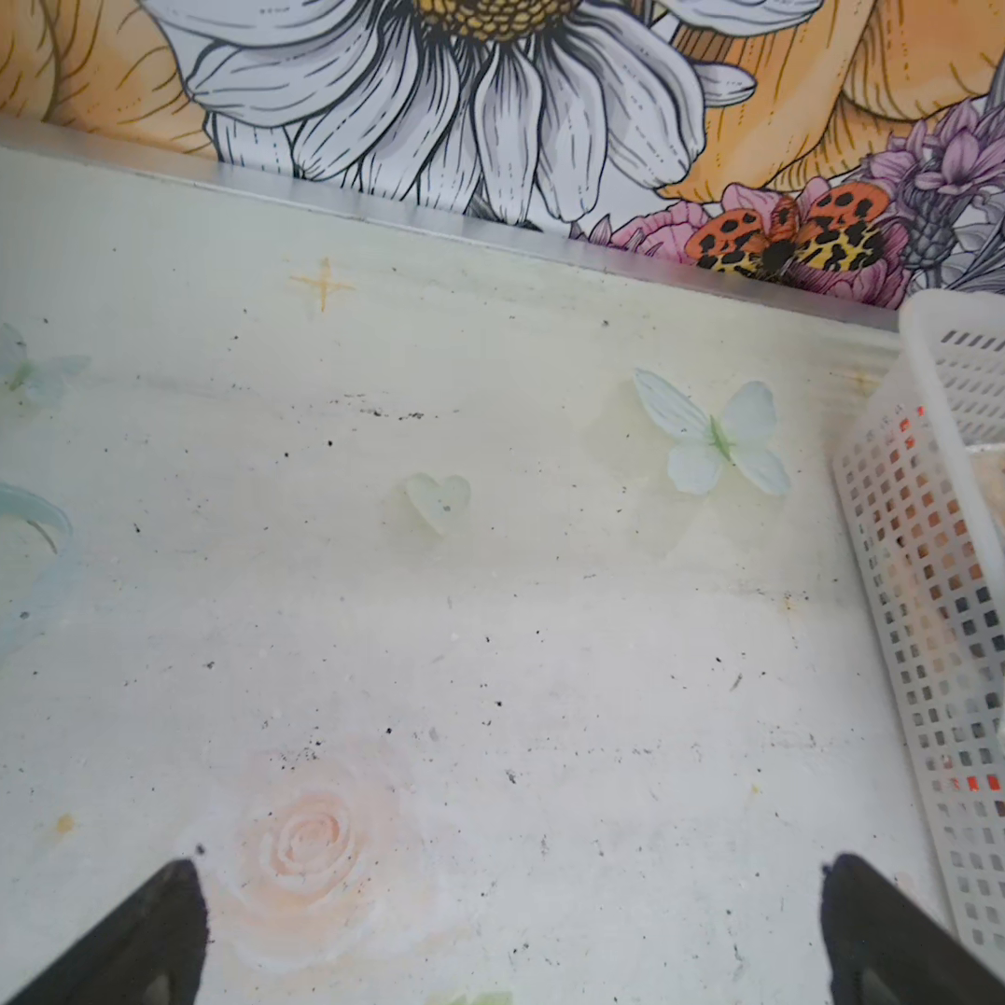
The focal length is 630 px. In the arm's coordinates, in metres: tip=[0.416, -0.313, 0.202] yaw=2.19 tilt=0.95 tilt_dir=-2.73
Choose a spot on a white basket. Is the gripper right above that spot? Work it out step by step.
White basket: pixel (1003, 367)
Going straight down, the gripper lands at: (377, 884)
Gap right in the picture ≈ 0.337 m
Gap up in the picture ≈ 0.257 m
Picture right, in the arm's axes = (cos(yaw), sin(yaw)) = (cos(2.19), sin(2.19)) = (-0.580, 0.814)
Picture up, in the arm's axes = (-sin(yaw), cos(yaw)) = (-0.814, -0.580)
Move = gap right · picture right + gap up · picture up = 0.337 · (-0.580, 0.814) + 0.257 · (-0.814, -0.580) = (-0.405, 0.125) m
Target = tip + move = (0.416, -0.313) + (-0.405, 0.125) = (0.011, -0.188) m
Length of the move = √((-0.405)² + 0.125²) = 0.424 m
Lined up (within 0.02 m)? 0.424 ≥ 0.02, so no
